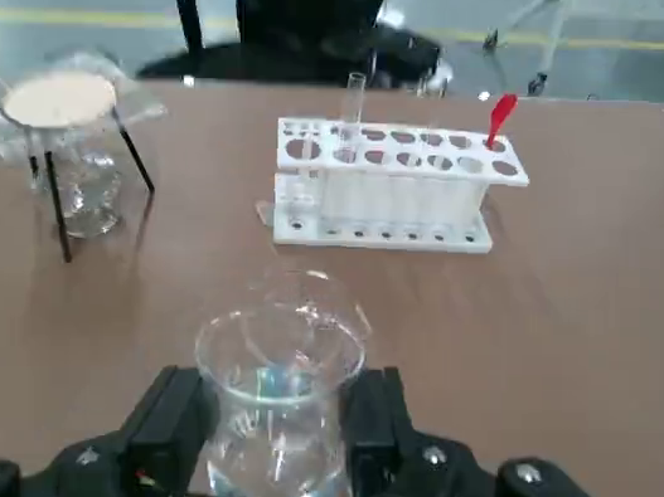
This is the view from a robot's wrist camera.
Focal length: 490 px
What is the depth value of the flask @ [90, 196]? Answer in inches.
16.7 inches.

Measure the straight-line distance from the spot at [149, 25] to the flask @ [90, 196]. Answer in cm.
239.5 centimetres.

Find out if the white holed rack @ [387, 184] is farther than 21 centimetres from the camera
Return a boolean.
True

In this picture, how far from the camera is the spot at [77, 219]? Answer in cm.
42.9 centimetres.

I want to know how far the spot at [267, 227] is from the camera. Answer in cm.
48.5 centimetres.

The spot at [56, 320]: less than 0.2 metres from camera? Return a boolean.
False

